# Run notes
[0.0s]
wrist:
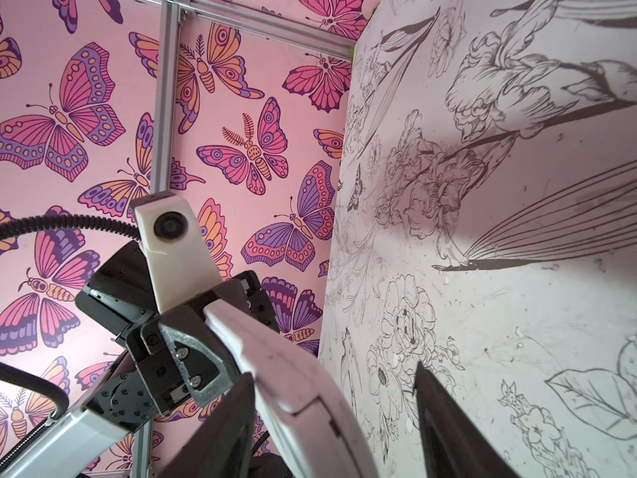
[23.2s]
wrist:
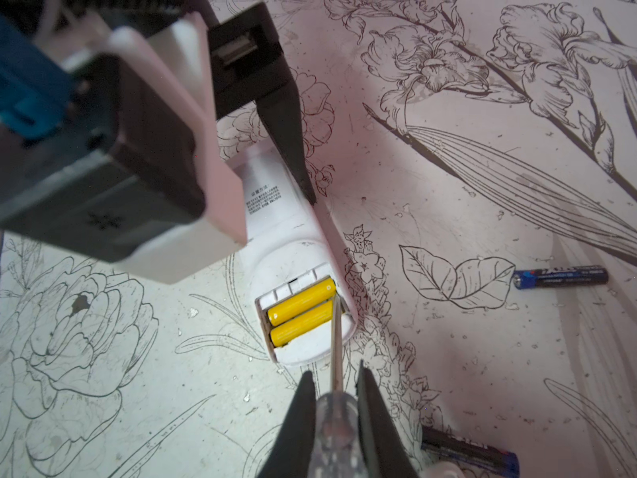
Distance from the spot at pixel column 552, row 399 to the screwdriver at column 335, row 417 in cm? The distance is about 12.8 centimetres.
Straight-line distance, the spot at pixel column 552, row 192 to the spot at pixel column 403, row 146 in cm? roughly 9.8 centimetres
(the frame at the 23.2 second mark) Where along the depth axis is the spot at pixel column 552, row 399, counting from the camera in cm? Approximately 12.8 centimetres.
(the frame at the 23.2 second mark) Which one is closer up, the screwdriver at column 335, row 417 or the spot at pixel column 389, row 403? The screwdriver at column 335, row 417, I think.
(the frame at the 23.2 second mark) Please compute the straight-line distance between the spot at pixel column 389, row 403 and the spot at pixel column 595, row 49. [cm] About 27.6 centimetres.
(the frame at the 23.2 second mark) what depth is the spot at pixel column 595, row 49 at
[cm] Around 18.5 centimetres.
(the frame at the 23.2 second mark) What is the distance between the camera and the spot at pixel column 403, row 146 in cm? I'd estimate 19.5 centimetres.
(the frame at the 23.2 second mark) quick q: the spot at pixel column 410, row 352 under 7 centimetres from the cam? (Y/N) N
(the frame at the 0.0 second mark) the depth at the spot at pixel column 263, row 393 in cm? 9.1 centimetres or so.
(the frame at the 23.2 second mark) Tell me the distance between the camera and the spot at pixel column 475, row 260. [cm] Depth: 15.7 centimetres.
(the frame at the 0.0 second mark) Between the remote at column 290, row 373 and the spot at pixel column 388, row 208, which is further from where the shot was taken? The spot at pixel column 388, row 208, by depth.
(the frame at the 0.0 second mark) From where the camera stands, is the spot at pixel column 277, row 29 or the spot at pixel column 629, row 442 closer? The spot at pixel column 629, row 442 is nearer the lens.
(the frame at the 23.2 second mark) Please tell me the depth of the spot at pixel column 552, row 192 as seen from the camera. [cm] Approximately 15.9 centimetres.
